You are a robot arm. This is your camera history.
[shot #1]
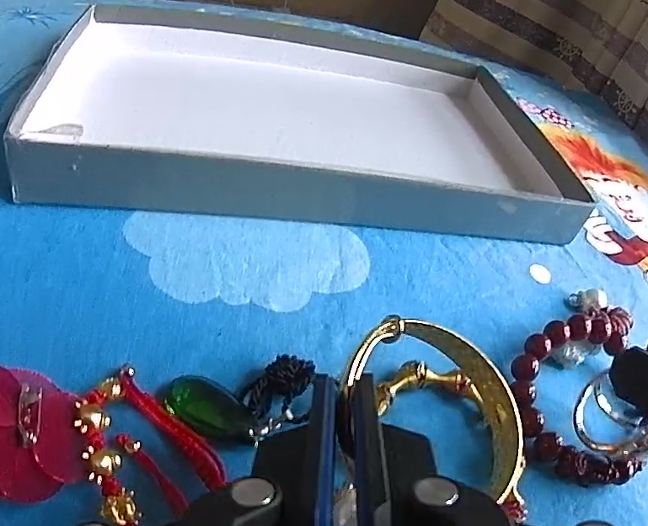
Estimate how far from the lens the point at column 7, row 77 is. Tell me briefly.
About 25.5cm.
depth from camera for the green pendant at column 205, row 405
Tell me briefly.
15.0cm or so.
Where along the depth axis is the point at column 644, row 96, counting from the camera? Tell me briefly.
Looks like 47.0cm.
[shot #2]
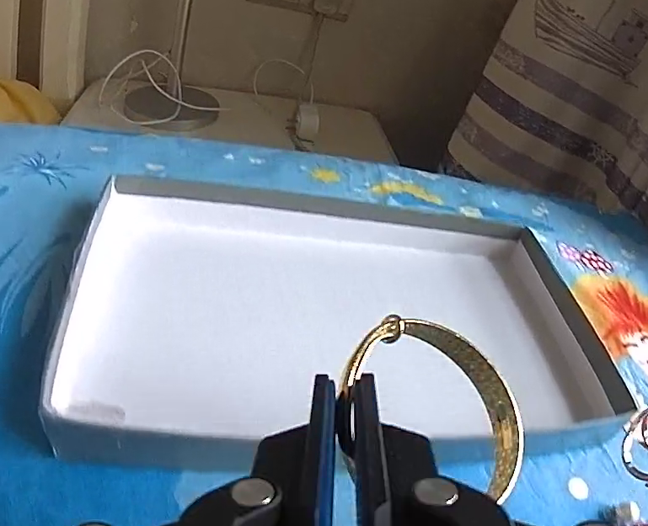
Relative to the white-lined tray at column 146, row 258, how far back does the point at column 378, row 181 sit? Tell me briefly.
About 12.4cm.
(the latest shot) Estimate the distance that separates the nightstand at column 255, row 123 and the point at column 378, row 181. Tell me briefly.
About 41.4cm.
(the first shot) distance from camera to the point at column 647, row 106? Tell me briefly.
47.0cm from the camera.
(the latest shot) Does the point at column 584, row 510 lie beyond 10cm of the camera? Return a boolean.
true
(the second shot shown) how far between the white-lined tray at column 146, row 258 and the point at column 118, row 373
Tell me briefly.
Best guess: 8.1cm.
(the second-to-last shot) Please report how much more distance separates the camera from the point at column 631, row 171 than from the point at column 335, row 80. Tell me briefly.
by 5.6cm
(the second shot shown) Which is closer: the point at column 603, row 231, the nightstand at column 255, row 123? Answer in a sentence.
The point at column 603, row 231 sits closer.
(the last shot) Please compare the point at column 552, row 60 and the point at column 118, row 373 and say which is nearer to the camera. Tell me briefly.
Closer: the point at column 118, row 373
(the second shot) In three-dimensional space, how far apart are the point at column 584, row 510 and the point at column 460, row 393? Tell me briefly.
Just about 9.4cm.
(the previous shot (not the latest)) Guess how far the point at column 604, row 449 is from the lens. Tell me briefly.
Around 16.6cm.
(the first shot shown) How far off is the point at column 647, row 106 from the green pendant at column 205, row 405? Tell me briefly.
About 54.7cm.
